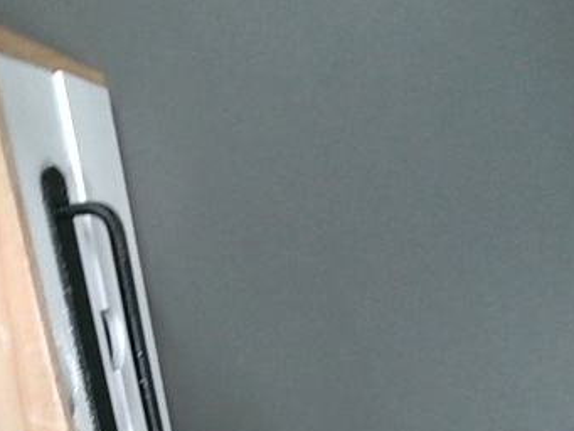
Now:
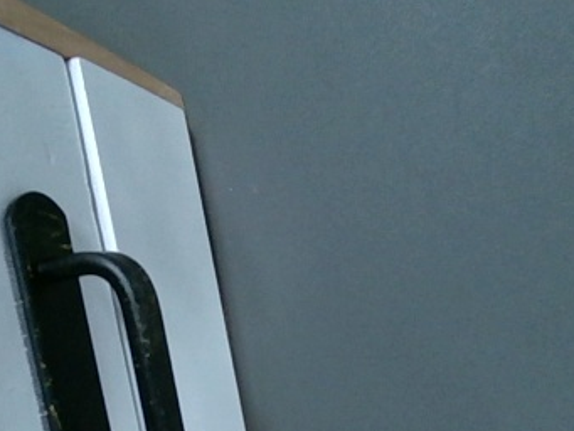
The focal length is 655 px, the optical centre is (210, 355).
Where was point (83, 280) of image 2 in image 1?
[73, 215]
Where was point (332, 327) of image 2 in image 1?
[207, 243]
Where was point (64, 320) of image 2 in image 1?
[69, 239]
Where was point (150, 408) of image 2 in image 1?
[124, 290]
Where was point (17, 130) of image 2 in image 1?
[40, 127]
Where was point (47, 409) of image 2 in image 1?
[66, 290]
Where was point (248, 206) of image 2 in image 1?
[151, 158]
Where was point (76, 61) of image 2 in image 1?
[59, 73]
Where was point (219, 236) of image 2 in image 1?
[131, 178]
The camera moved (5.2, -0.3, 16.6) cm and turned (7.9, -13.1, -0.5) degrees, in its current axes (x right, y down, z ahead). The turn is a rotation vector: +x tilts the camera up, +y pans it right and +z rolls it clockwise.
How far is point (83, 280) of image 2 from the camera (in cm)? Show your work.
Same point in image 1: (73, 215)
Lens distortion: small
Without the rotation = (73, 215) rotated by (-7.9, 13.1, 0.5) degrees = (227, 309)
Disparity in x = 227 - 83 = 144 px
Pixels from centre = 227 - 210 = 17 px
Depth = (focal length · move right - pixels from centre · move ahead) / disparity = (655 · 5.2 - 17 · 16.6) / 144 = (3406 - 282.2) / 144 = 3123.8 / 144 = 21.7 cm
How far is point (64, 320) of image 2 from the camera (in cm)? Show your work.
Same point in image 1: (69, 239)
Lens distortion: small
Without the rotation = (69, 239) rotated by (-7.9, 13.1, 0.5) degrees = (223, 332)
Disparity in x = 223 - 64 = 159 px
Pixels from centre = 223 - 210 = 13 px
Depth = (focal length · move right - pixels from centre · move ahead) / disparity = (655 · 5.2 - 13 · 16.6) / 159 = (3406 - 215.8) / 159 = 3190.2 / 159 = 20.1 cm
